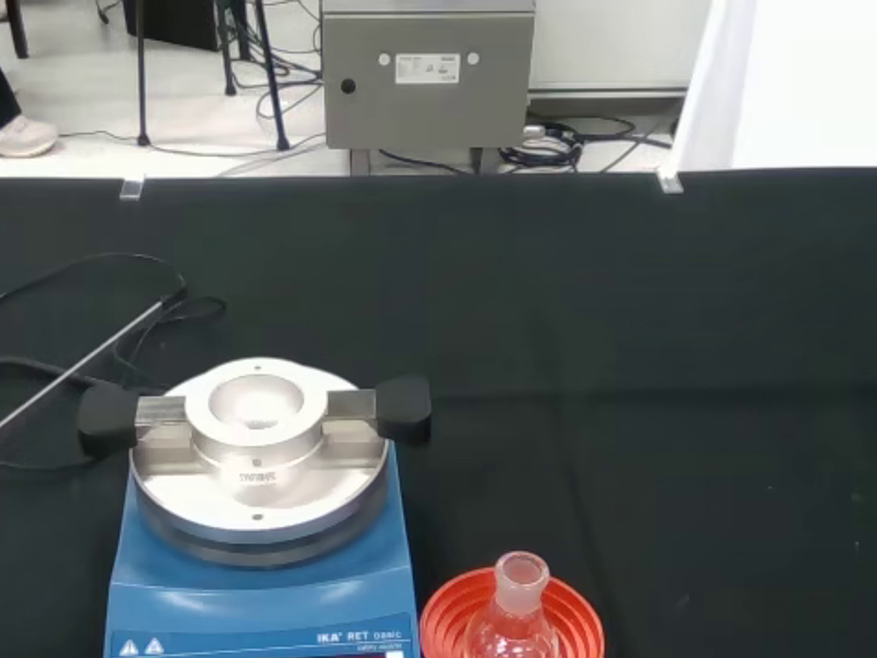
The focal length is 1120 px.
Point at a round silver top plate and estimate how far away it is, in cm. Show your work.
Position in the image: (266, 470)
Edge pixels: (153, 505), (328, 422)
Size in pixels = sqrt((328 - 153)^2 + (505 - 422)^2) = 194 px
Physical size: about 10.2 cm
Depth = focal length * physical size / size in pixels = 1120 * 10.2 / 194 = 58.9 cm
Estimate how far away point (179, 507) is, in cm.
58.4
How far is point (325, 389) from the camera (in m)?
0.62
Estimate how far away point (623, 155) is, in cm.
273.0
